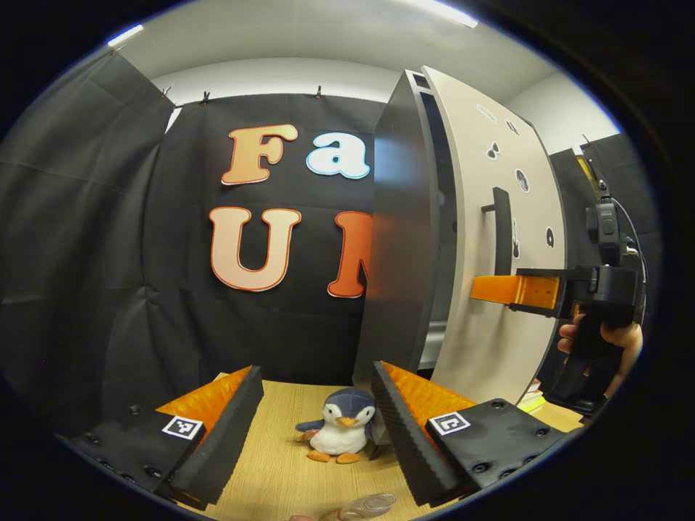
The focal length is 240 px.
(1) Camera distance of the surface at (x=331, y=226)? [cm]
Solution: About 72.4 centimetres.
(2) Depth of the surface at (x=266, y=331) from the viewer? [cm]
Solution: About 67.9 centimetres.
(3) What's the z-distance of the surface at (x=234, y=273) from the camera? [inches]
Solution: About 26.5 inches.
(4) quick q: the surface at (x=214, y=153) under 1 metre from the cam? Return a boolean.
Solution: True
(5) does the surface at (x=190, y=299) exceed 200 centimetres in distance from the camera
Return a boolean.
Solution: False
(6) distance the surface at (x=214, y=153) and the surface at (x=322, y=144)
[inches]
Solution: About 16.2 inches.
